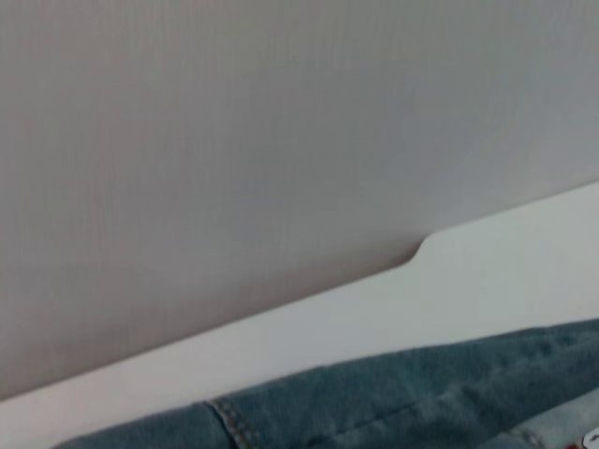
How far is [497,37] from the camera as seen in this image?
40.0cm

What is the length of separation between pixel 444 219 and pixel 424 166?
0.073m

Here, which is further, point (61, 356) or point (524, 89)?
point (524, 89)

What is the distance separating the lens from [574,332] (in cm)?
39.2

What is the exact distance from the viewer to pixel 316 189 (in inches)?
15.36

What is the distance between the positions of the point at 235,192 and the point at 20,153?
12.4 centimetres

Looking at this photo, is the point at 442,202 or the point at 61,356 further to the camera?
the point at 442,202

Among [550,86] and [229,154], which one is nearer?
[229,154]

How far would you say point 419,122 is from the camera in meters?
0.406

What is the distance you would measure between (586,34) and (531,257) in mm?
182

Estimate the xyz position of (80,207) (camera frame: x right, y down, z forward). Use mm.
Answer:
(-114, -11, 308)

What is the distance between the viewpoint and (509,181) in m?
0.511

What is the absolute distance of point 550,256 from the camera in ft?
1.583

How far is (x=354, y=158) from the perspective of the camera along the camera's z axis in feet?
1.288

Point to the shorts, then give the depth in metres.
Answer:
(402,398), 0.327 metres

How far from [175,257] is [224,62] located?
0.417ft

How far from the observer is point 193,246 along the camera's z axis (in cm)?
36.2

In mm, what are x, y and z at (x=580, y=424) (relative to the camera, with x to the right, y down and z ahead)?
(161, 111, 322)
